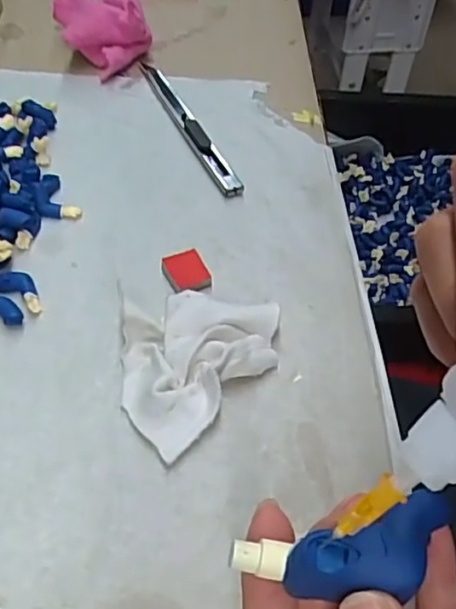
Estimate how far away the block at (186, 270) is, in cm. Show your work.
Edge pixels: (166, 279), (207, 266)
Actual size across the line of sight ≈ 2.1 cm
Apparent size = sqrt((207 - 166)^2 + (279 - 266)^2) = 43 px
Focal length ≈ 620 px
Depth = focal length * actual size / apparent size = 620 * 2.1 / 43 = 30.3 cm
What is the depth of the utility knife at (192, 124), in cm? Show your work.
Edge pixels: (142, 61), (237, 195)
Actual size across the line of sight ≈ 9.8 cm
Apparent size = sqrt((237 - 142)^2 + (195 - 61)^2) = 164 px
Depth = focal length * actual size / apparent size = 620 * 9.8 / 164 = 37.0 cm
